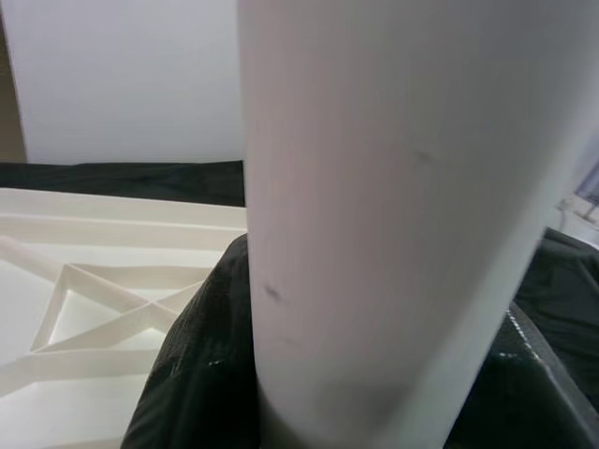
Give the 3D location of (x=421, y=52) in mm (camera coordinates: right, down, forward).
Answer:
(14, -20, 45)

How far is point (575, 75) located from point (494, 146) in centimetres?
1.3

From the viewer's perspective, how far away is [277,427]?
60 mm

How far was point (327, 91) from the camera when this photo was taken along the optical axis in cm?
5.0

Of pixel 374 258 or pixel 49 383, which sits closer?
pixel 374 258

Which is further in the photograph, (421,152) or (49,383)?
(49,383)

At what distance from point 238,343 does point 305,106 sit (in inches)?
1.44

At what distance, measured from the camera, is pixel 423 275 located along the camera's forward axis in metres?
0.056

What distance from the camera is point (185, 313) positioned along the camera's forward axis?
0.066m

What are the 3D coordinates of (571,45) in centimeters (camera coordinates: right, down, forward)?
(3.2, -2.1, 4.5)

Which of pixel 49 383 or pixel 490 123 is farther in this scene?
pixel 49 383

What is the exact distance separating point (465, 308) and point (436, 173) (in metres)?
0.024

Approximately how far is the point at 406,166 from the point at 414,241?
0.011m

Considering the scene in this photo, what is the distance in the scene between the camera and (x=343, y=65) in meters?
0.048

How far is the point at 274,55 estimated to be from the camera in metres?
0.052

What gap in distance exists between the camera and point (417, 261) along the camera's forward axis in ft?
0.182

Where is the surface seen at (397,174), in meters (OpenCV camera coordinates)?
(0.012, -0.007, 0.051)

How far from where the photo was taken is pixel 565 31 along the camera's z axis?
4.4cm

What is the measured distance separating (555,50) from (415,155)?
0.020m

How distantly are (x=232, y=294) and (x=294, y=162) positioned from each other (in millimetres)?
26

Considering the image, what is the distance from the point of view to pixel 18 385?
25.7 centimetres
